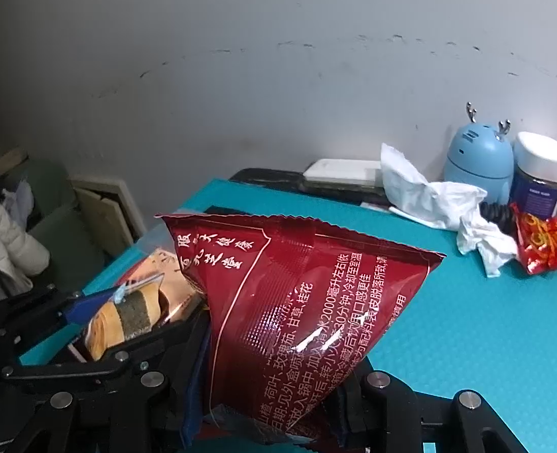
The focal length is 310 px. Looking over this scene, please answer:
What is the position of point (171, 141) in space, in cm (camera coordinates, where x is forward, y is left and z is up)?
(59.5, 21.6, 17.5)

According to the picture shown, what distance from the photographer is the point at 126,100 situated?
584 millimetres

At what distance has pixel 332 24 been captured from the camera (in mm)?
327

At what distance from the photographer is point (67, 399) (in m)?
0.06

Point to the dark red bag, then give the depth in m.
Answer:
[298,312], 0.087 m

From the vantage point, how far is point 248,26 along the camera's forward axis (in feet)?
1.24

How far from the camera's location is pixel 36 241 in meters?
0.67

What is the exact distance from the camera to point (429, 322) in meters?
0.23

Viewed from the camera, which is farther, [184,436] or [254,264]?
[254,264]

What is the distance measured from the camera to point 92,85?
1.996 feet

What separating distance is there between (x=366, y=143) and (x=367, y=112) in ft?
0.15

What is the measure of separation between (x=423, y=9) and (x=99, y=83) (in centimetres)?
67.3

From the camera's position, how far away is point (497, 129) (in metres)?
0.27

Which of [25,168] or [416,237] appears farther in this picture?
[25,168]

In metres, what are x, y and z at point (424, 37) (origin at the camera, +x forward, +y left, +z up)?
(0.285, -0.170, 0.219)

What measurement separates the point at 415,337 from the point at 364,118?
284 mm

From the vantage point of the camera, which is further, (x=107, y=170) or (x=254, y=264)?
(x=107, y=170)

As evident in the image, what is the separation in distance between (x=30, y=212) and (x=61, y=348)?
2.915 feet
